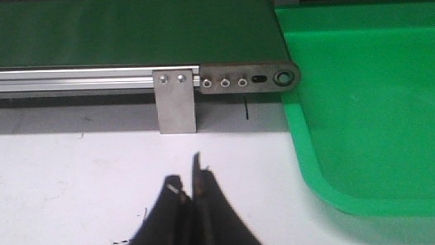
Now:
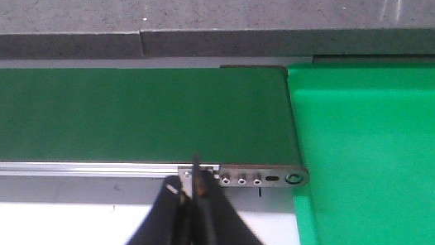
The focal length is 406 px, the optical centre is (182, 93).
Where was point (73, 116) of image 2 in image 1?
[37, 35]
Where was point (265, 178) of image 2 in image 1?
[251, 78]
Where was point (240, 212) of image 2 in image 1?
[225, 133]
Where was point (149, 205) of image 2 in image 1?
[123, 132]
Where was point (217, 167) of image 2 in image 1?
[196, 69]
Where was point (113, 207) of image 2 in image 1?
[82, 135]
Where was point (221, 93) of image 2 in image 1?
[202, 13]
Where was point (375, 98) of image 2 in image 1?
[367, 36]
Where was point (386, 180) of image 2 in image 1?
[386, 99]
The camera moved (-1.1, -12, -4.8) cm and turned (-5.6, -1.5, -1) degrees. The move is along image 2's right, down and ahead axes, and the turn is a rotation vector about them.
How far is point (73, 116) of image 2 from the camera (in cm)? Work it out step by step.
In image 1: (37, 35)
Lens distortion: small
Corrected for the turn = (37, 35) rotated by (5.6, 1.5, 1) degrees = (48, -8)
Parallax in y = -8 - 116 = -124 px
Pixels from centre = -8 - 93 = -101 px
Depth = (focal length * move down - pixels from centre * move ahead) / parallax = (406 * (-12) - (-101) * (-4.8)) / (-124) = (-4872 - 484.8) / (-124) = -5356.8 / (-124) = 43.2 cm
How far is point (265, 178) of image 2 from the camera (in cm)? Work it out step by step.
In image 1: (251, 78)
Lens distortion: small
Corrected for the turn = (251, 78) rotated by (5.6, 1.5, 1) degrees = (263, 39)
Parallax in y = 39 - 178 = -139 px
Pixels from centre = 39 - 93 = -54 px
Depth = (focal length * move down - pixels from centre * move ahead) / parallax = (406 * (-12) - (-54) * (-4.8)) / (-139) = (-4872 - 259.2) / (-139) = -5131.2 / (-139) = 36.9 cm
